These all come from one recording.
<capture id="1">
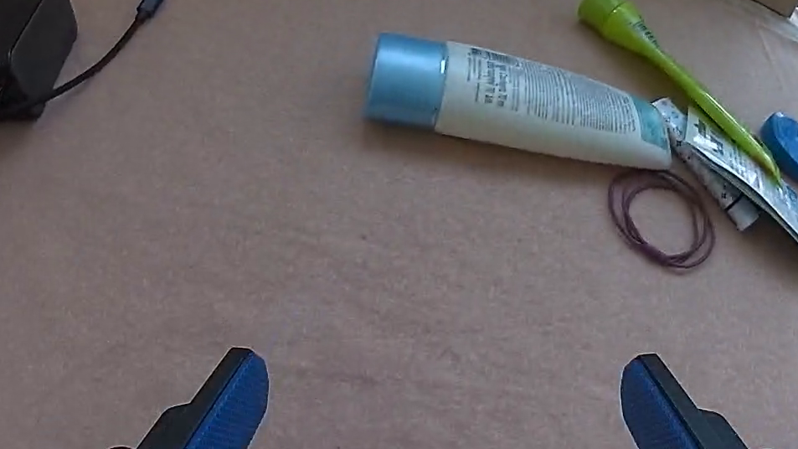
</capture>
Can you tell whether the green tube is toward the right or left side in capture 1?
right
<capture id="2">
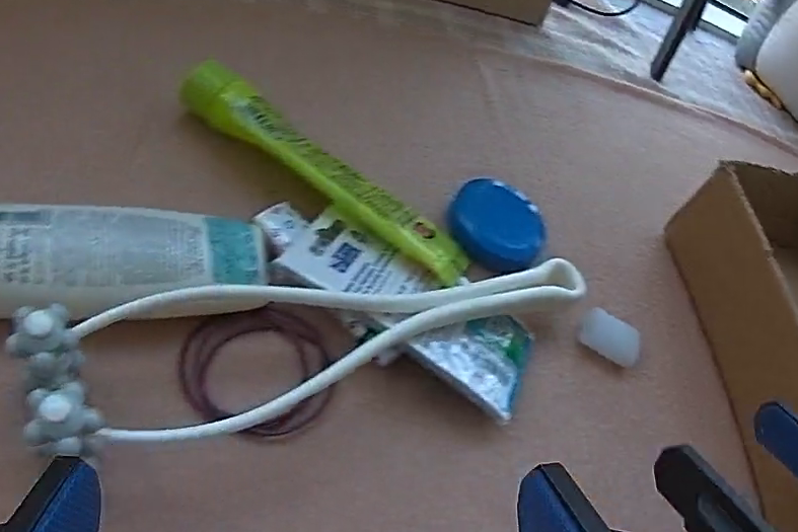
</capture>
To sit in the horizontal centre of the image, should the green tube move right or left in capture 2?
right
